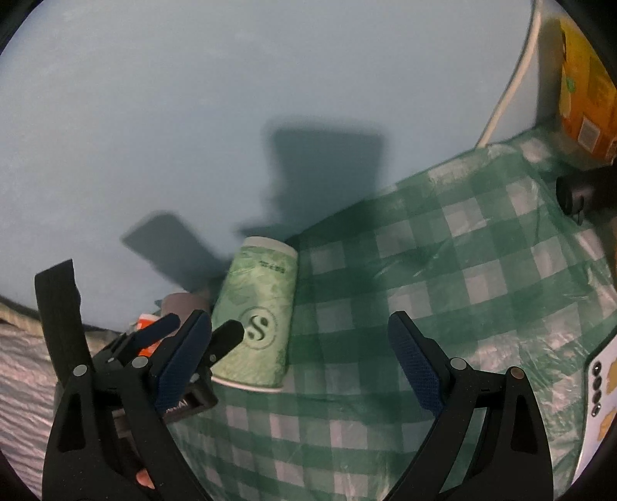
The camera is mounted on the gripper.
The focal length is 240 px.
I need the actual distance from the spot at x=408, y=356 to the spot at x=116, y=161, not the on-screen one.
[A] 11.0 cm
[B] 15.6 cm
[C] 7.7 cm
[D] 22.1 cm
[D] 22.1 cm
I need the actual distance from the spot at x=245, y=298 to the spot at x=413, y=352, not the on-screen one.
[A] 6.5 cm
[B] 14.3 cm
[B] 14.3 cm
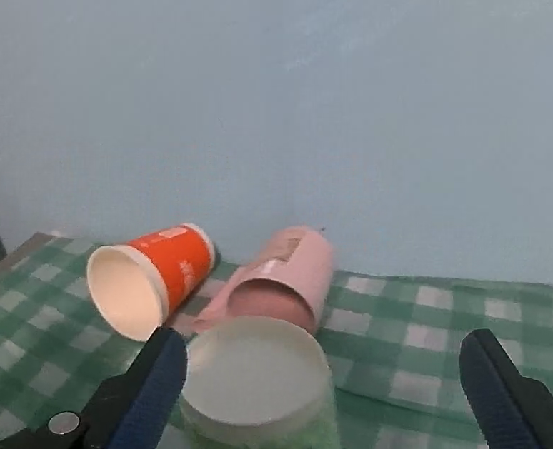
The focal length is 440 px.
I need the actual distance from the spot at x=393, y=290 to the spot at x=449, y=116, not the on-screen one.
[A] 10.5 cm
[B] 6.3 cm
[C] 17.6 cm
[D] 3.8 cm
[C] 17.6 cm
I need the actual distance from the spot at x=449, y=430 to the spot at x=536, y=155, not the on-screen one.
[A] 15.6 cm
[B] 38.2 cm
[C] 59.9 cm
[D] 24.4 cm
[D] 24.4 cm
